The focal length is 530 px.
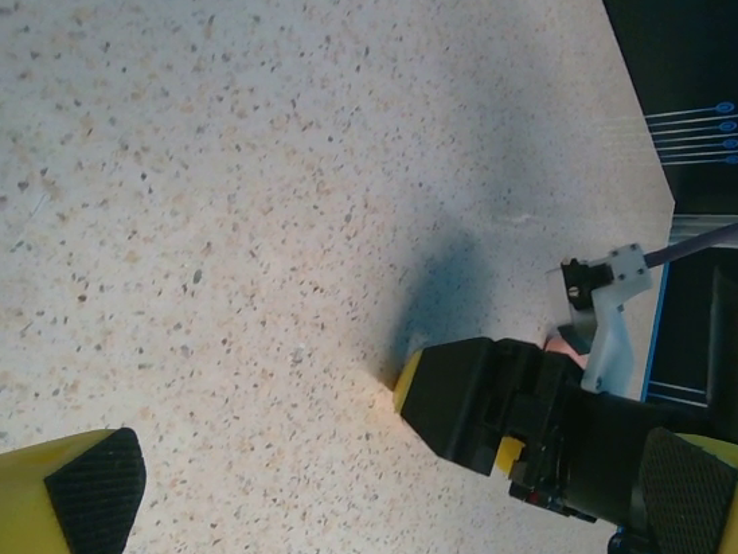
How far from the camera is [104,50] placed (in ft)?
0.56

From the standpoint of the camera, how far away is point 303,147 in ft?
0.77

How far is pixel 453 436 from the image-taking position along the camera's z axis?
239 millimetres

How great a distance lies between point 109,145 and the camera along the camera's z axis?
17.3cm

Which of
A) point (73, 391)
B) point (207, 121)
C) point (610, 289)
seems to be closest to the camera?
point (73, 391)

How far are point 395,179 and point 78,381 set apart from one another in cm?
17.9

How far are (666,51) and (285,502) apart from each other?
57.1cm

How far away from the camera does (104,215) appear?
0.17 meters

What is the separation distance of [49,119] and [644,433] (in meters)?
0.25

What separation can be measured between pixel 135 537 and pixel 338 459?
104mm

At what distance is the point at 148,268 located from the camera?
18.7 centimetres

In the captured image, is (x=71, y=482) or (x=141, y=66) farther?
(x=141, y=66)

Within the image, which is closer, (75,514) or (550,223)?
(75,514)

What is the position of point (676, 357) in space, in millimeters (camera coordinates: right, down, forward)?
(471, 122, 783)

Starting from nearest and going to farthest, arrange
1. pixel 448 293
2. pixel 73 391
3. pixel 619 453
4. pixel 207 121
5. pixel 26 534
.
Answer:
1. pixel 26 534
2. pixel 73 391
3. pixel 207 121
4. pixel 619 453
5. pixel 448 293

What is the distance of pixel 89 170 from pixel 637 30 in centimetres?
55.3

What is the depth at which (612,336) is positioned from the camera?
0.850 ft

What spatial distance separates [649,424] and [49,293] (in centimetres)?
23.4

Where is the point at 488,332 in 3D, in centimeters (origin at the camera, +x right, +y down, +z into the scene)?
(8.7, 4.0, 37.8)

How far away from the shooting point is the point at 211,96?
0.20m

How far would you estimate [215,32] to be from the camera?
0.20m

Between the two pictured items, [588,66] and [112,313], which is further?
[588,66]

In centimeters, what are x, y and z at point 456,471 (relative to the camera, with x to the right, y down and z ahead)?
(6.0, 13.3, 35.9)
